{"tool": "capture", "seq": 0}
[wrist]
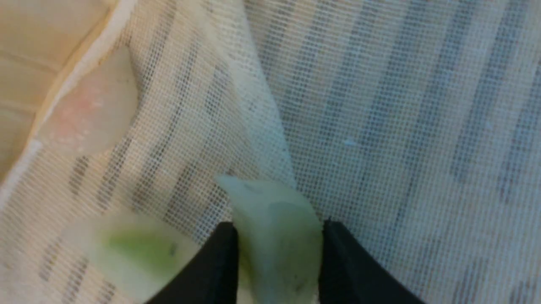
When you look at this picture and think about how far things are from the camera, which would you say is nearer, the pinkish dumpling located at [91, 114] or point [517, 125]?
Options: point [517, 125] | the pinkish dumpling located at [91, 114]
point [517, 125]
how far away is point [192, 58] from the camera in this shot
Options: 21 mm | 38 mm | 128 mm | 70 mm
128 mm
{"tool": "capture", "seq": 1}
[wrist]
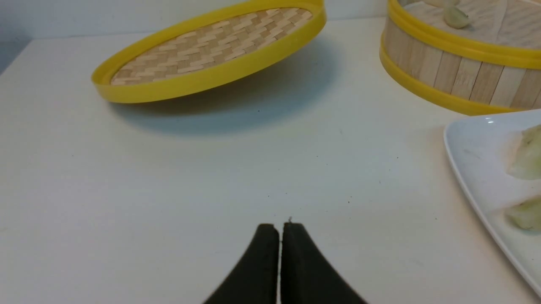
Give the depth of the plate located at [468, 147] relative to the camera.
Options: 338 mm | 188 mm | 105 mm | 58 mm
338 mm
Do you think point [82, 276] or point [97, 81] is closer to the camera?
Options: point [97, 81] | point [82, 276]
point [82, 276]
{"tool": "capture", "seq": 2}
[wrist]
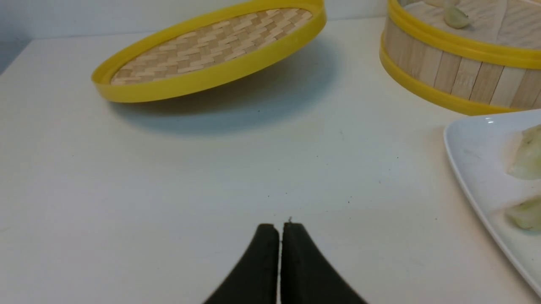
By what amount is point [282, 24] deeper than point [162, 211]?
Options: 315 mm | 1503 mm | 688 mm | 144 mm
144 mm
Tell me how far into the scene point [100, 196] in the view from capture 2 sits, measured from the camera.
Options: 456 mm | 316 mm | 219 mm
316 mm
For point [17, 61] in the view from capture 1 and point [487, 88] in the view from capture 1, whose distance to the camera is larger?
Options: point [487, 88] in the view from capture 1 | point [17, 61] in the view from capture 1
point [17, 61] in the view from capture 1
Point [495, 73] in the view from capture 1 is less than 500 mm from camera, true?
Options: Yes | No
Yes
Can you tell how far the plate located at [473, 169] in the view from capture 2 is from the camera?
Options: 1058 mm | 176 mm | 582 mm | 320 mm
320 mm
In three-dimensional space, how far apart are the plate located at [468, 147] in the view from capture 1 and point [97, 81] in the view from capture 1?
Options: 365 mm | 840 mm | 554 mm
365 mm
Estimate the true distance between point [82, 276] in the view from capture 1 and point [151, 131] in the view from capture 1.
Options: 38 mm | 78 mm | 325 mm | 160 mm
160 mm
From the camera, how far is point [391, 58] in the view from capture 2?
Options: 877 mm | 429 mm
429 mm
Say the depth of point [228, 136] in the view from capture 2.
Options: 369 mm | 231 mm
369 mm
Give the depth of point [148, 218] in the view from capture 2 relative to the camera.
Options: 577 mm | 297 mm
297 mm
